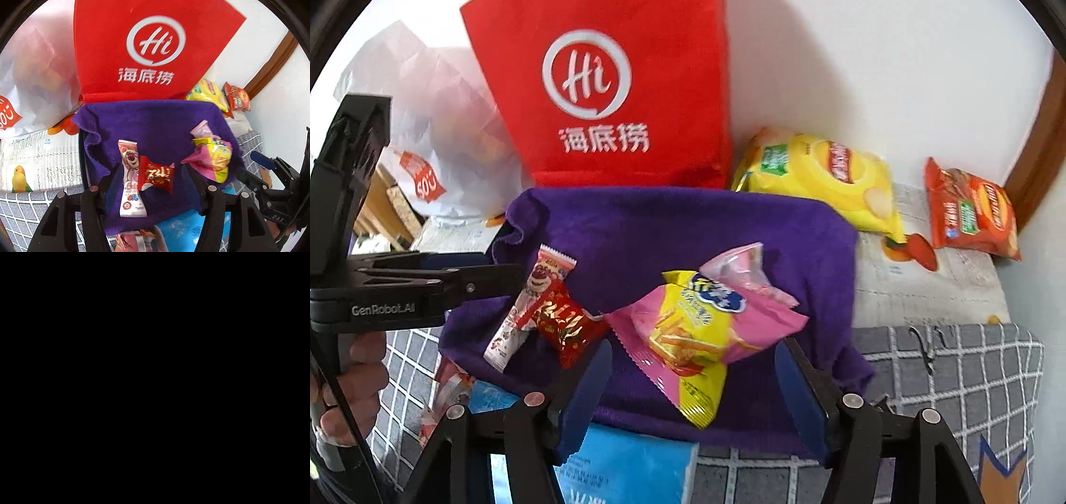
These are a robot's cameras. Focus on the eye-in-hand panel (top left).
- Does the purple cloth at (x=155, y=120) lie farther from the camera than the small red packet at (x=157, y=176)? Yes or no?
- yes
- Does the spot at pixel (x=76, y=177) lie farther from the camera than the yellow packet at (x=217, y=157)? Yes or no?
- no
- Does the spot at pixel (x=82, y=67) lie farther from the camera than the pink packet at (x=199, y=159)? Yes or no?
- no
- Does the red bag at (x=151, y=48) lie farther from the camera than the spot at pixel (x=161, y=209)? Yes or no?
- no
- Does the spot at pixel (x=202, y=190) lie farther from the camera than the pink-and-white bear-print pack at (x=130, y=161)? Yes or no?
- no
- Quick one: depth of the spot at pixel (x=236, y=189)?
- 9.1 in
